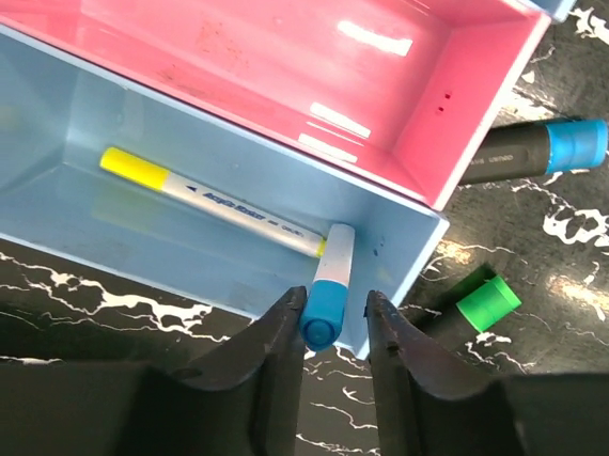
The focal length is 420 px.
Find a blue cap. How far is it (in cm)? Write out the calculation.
Position in the image: (578, 142)
Edges: (550, 148), (607, 143)
Size in the image = sqrt((607 - 550)^2 + (148 - 143)^2) = 57 px
Actual size: about 3.1 cm
Distance from the camera = focal length * actual size / size in the image = 420 * 3.1 / 57 = 22.8 cm
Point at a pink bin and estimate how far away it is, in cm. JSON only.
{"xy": [376, 78], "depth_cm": 20.5}
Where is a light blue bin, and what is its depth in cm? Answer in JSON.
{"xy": [67, 108], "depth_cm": 19.3}
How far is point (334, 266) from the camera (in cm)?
16.4
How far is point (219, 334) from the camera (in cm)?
26.2
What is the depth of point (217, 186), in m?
0.218
